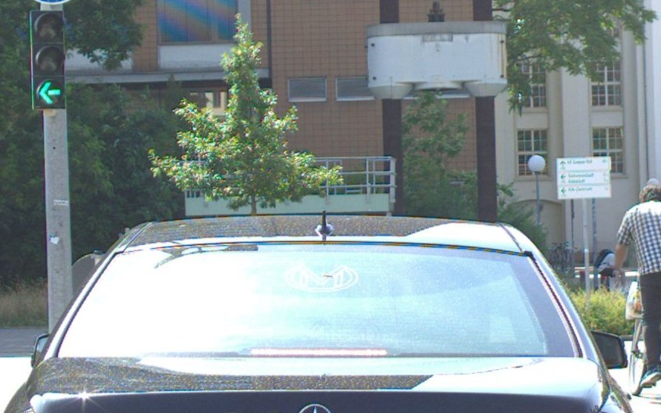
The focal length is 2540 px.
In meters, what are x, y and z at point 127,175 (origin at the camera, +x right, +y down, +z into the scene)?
(-4.91, -0.74, 61.69)

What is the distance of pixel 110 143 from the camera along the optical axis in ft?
201

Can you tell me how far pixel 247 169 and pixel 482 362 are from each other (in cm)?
4280

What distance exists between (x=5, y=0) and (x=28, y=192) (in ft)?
34.8

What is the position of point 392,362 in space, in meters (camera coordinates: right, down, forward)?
(0.16, 0.39, 6.43)

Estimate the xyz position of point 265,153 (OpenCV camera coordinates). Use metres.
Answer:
(-1.23, -1.00, 48.29)

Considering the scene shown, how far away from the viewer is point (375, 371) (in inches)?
252

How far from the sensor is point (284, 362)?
637 cm

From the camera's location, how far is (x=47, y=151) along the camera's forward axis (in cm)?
6066

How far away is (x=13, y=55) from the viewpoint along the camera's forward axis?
61.1 metres

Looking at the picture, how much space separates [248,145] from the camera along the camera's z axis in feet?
158

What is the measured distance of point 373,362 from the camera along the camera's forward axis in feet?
21.3

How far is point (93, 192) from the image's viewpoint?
62.2 meters

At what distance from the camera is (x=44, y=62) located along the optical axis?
197ft
